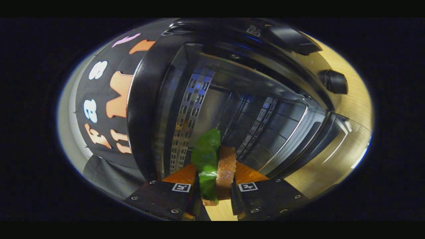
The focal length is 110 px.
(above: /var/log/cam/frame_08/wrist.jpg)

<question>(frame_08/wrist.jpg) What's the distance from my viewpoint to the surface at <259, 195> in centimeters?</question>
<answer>5.5 centimeters</answer>
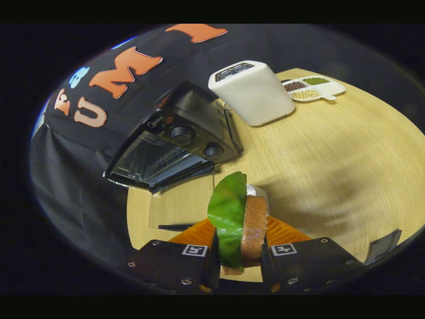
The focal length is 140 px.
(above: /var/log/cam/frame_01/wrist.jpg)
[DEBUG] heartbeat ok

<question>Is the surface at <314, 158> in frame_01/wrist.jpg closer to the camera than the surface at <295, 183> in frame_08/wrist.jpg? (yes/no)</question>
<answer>no</answer>
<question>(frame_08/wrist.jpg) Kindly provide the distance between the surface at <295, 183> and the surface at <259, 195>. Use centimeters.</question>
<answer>8.9 centimeters</answer>
